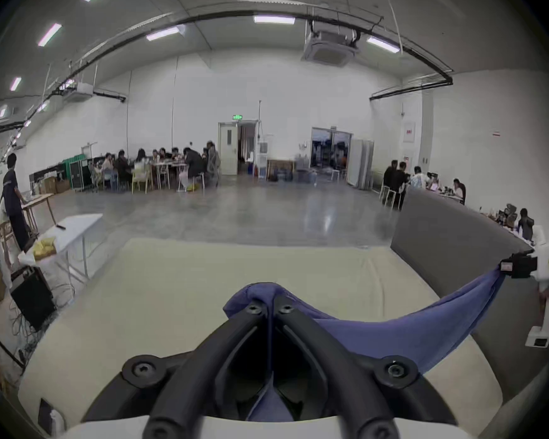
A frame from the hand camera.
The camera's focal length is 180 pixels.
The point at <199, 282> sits 78.1 cm from the camera.
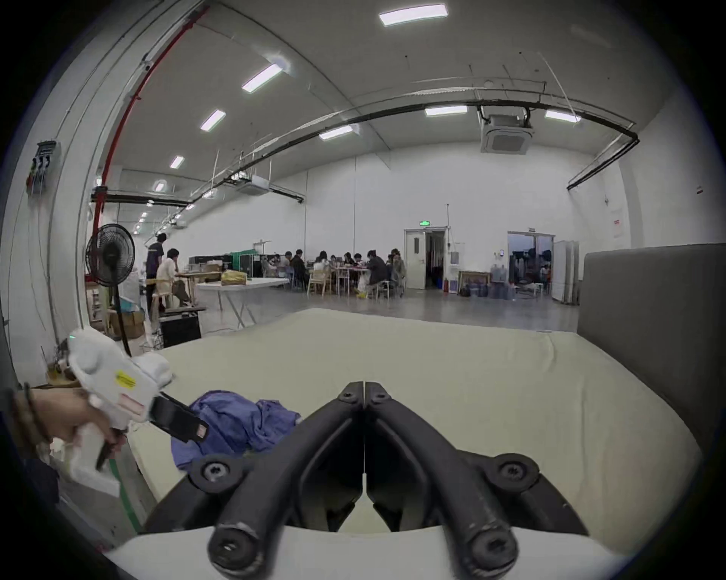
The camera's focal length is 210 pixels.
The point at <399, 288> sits 581.0 cm from the camera.
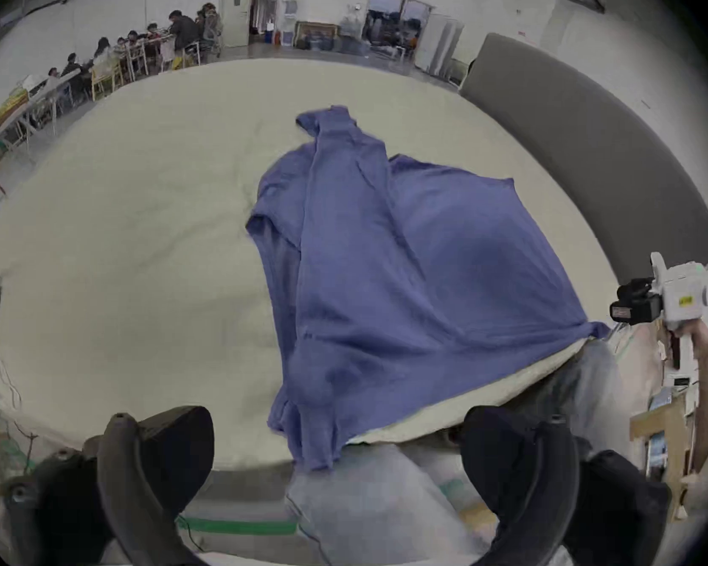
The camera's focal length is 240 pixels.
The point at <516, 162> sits 65.3 cm from the camera.
